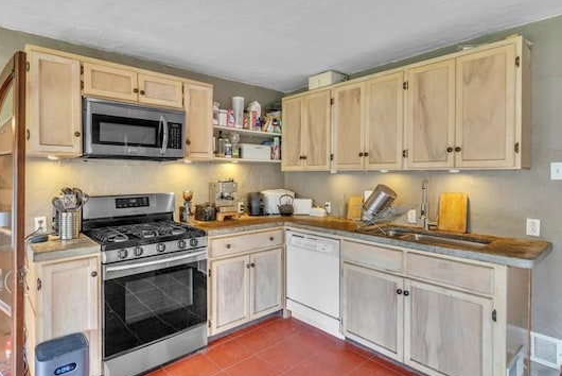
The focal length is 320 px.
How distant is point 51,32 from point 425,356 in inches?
134

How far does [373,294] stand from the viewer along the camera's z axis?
247 cm

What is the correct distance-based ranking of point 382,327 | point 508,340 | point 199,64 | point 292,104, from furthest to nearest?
point 292,104 → point 199,64 → point 382,327 → point 508,340

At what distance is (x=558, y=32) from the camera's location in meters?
2.13

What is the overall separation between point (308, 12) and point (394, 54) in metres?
1.11

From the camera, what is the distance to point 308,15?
2025mm

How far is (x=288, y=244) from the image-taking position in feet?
10.00

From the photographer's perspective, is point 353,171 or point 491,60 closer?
point 491,60

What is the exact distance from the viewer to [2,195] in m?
1.76

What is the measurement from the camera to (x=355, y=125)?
2871 mm

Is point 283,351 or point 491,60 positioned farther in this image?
point 283,351

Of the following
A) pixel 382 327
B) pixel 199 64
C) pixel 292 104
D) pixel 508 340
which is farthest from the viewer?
pixel 292 104

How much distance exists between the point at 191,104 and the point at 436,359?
260 centimetres

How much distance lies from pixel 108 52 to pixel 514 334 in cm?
348

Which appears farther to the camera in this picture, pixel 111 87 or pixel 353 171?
pixel 353 171

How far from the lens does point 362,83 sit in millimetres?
2793

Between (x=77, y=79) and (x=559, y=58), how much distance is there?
3205 millimetres

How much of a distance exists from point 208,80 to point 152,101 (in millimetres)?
900

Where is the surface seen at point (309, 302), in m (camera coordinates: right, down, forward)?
(0.24, 1.02, 2.91)

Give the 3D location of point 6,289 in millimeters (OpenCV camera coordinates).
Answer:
(-1592, 587, 1757)

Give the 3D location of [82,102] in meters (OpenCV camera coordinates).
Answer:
(-1.40, -0.60, 2.10)

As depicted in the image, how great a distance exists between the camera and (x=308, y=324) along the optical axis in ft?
9.80

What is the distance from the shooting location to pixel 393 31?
2302 millimetres
